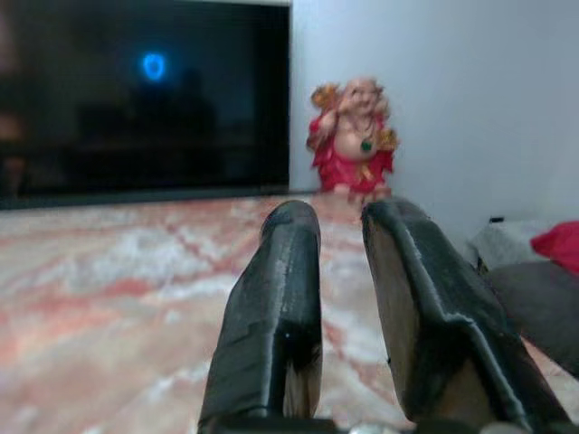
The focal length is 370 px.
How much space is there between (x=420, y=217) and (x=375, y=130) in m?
1.22

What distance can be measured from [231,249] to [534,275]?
0.72 metres

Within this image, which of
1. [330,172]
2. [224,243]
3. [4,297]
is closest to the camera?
[4,297]

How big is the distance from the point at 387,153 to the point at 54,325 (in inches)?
44.40

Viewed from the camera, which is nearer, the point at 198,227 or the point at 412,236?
the point at 412,236

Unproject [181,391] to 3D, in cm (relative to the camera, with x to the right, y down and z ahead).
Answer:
(-8.9, 14.4, 30.0)

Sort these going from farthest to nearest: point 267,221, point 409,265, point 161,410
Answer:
point 161,410 > point 267,221 > point 409,265

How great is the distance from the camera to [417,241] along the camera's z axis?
7.2cm

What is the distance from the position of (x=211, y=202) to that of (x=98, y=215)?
0.759ft

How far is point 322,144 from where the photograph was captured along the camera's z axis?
1207 mm

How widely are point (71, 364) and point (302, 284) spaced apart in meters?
0.35

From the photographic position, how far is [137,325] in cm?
38.5

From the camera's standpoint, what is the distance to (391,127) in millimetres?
1485

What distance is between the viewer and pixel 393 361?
0.08 m

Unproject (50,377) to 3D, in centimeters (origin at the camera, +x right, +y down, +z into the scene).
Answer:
(-20.6, 13.9, 31.3)

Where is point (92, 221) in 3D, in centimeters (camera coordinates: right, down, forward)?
(-37.9, 1.1, 69.7)

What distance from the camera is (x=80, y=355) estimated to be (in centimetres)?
33.8

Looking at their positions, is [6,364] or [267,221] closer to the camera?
[267,221]

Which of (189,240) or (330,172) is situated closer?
(189,240)

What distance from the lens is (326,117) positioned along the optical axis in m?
1.19

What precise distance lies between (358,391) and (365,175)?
102.2 cm

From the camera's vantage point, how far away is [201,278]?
476 millimetres

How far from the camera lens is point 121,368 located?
324 millimetres
